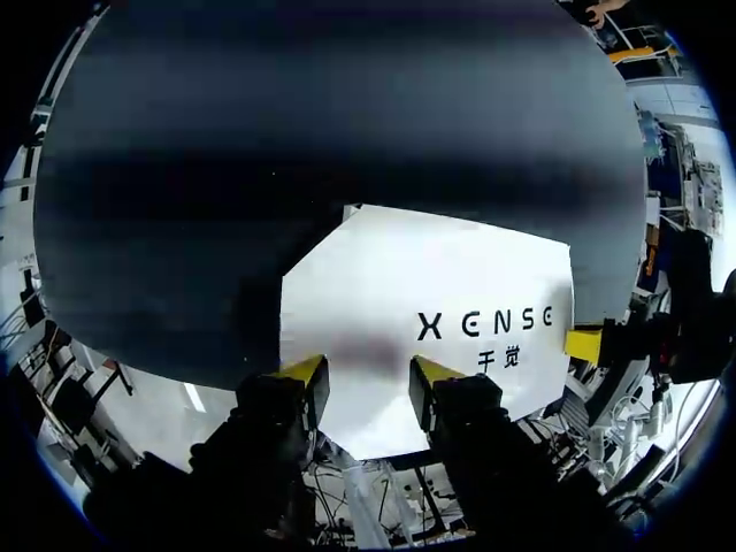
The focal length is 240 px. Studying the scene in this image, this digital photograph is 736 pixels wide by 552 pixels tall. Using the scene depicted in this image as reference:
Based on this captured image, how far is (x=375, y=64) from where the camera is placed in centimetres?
13.6

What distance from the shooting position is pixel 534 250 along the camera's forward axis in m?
0.163

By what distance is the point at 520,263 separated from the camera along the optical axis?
0.521 ft

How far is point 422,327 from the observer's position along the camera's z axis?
0.128 meters

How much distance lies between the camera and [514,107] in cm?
16.3

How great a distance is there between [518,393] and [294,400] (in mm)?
177

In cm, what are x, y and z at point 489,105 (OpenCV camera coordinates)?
(10.6, -14.6, 15.9)

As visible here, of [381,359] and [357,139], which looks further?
[357,139]

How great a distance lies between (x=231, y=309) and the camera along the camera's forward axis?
16.3 centimetres

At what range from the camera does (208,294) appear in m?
0.156

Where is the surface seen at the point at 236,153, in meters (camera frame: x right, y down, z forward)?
(-0.093, -0.081, 0.136)

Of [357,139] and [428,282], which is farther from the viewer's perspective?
[357,139]

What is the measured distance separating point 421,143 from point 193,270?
0.643 ft

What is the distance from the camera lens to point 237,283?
0.159 metres

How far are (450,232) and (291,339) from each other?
0.104 meters

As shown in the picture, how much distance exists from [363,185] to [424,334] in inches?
4.11

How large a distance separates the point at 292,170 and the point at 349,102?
0.064 metres

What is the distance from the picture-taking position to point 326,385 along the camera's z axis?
10.2 centimetres

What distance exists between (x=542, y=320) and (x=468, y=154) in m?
0.151

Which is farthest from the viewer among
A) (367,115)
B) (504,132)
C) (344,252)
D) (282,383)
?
(504,132)

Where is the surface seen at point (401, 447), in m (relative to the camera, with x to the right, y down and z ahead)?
(0.020, 0.111, 0.121)

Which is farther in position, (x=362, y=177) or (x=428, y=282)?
(x=362, y=177)

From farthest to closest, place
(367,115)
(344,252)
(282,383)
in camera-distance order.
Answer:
(367,115) > (344,252) > (282,383)
